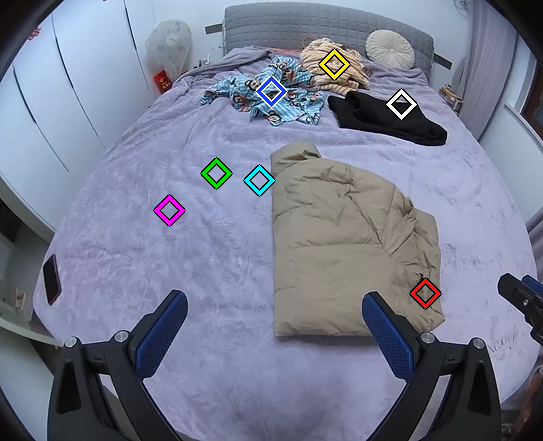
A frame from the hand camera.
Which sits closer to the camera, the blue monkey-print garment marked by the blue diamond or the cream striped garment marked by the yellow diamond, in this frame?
The blue monkey-print garment
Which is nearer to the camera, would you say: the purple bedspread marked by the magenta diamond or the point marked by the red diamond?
The point marked by the red diamond
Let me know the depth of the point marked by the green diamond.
Around 19.6in
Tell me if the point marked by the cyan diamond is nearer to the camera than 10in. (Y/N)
N
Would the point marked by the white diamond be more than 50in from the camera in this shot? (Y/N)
N
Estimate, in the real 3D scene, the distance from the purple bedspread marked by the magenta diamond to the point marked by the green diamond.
Around 5.8in
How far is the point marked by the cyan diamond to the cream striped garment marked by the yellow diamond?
Around 31.1in
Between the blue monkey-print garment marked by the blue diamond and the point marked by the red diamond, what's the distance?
Around 28.9in
